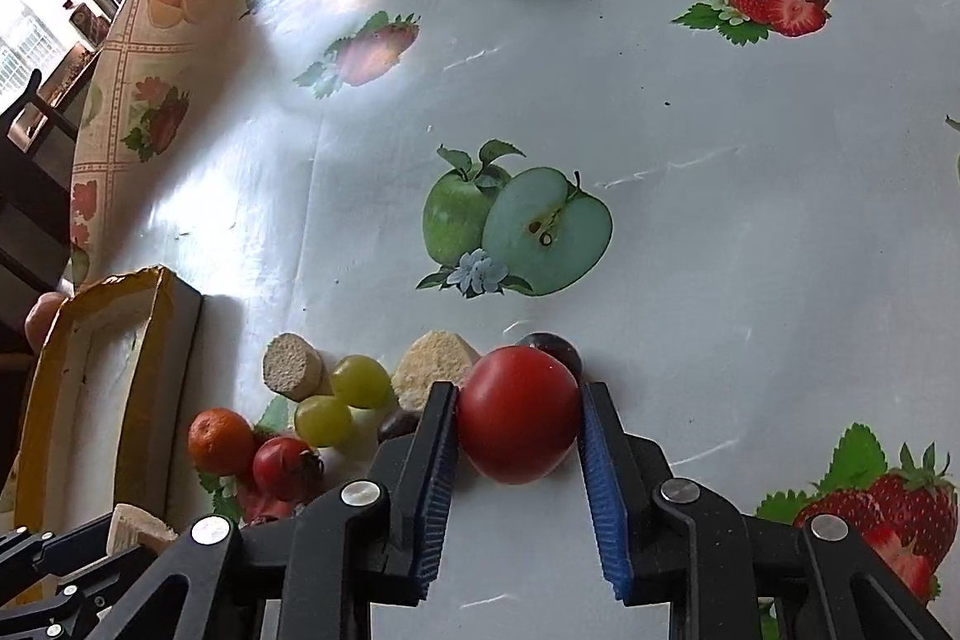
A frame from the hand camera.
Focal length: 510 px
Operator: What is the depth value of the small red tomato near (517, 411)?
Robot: 10.4 centimeters.
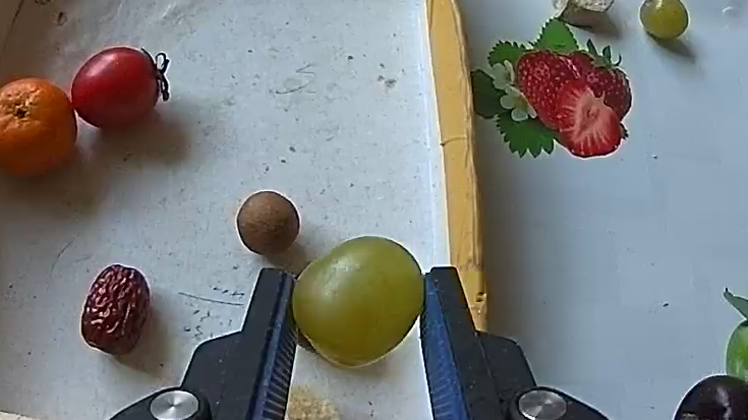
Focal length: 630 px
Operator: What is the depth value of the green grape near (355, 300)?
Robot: 11.1 centimeters.
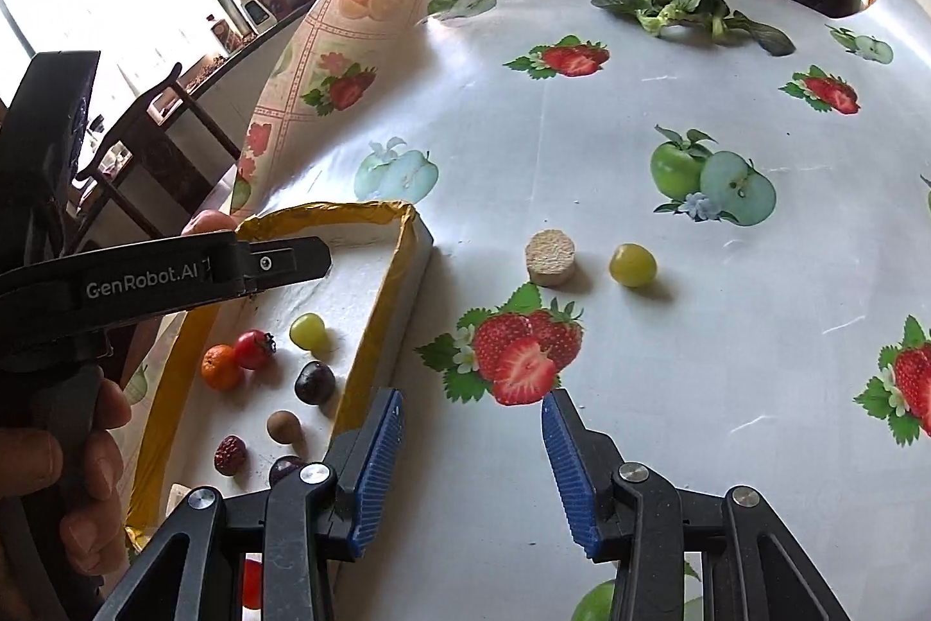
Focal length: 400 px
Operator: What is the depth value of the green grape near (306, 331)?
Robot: 25.1 centimeters.
